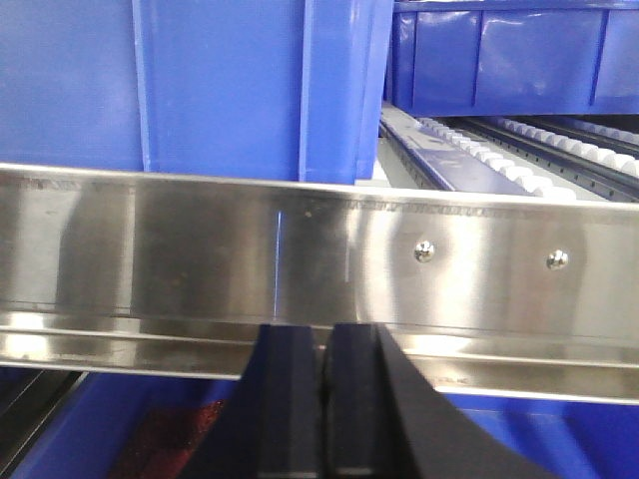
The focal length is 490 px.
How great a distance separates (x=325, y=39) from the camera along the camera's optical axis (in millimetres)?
215

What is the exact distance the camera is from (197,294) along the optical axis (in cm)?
22.8

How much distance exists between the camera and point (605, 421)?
824 millimetres

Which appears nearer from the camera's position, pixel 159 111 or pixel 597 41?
pixel 159 111

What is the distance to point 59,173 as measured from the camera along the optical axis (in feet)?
0.72

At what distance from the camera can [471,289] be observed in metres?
0.23

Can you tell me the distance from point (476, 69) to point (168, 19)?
65.1 cm

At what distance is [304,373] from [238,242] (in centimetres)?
13.8

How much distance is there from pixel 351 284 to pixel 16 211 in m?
0.15

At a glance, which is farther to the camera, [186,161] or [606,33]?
[606,33]

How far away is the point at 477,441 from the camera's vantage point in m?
0.07

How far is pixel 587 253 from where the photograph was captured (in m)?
0.22

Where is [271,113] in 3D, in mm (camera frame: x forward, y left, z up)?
(228, 22, 51)

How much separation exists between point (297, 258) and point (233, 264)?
0.096ft

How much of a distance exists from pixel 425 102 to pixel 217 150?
2.039 ft

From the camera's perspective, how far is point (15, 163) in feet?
0.73

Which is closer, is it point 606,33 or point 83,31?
point 83,31

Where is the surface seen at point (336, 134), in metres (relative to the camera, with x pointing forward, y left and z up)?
(0.230, -0.008, 0.042)

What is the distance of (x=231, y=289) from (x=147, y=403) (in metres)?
0.72

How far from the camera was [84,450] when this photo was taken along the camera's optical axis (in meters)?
0.65

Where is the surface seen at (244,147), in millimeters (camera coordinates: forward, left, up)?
(232, 35, 36)
